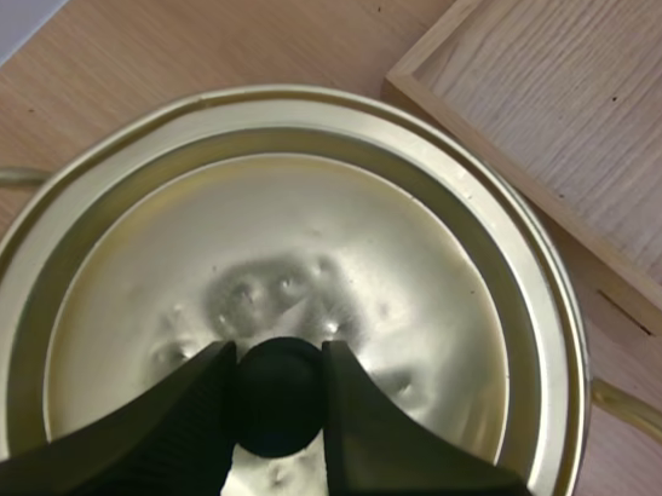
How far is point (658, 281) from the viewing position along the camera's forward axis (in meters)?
0.198

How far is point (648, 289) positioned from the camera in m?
0.182

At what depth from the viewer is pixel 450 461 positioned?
0.222 feet

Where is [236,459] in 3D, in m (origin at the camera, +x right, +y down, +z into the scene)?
(-0.027, 0.060, 0.133)

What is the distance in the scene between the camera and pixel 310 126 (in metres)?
0.137

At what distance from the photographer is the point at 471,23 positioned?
0.692 ft

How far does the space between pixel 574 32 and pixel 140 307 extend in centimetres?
21.6

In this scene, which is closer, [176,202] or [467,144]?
[176,202]

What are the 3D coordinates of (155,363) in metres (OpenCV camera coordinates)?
(-0.052, 0.034, 0.138)

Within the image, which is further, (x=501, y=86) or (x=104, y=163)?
(x=501, y=86)

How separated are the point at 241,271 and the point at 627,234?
16.6cm

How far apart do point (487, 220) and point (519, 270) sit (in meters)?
0.017

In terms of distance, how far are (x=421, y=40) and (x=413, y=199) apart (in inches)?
3.58

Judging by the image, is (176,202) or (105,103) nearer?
(176,202)

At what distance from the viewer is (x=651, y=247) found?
200mm

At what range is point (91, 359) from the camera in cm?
13.7

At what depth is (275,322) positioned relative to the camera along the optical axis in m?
0.140

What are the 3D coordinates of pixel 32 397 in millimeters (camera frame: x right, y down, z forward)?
(-85, 42, 132)

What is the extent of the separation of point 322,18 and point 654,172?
166 mm

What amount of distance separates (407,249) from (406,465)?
0.084 metres

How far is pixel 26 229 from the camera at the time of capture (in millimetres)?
129
